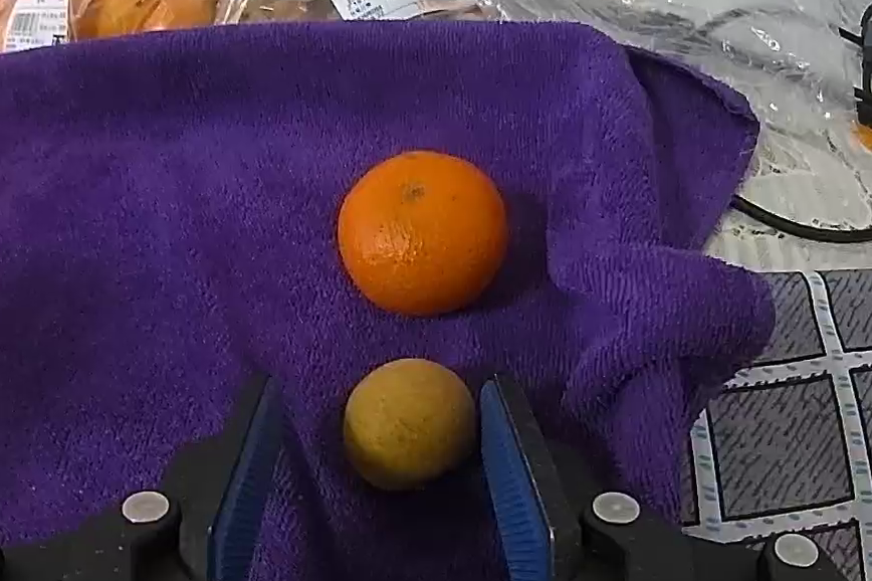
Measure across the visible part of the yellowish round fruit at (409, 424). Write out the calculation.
Actual span ≈ 2.6 cm
Opposite edges: (409, 359), (409, 489)
Apparent span = 489 − 359 = 130 px
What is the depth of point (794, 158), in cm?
18.0
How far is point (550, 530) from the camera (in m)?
0.07
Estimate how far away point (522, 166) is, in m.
0.18
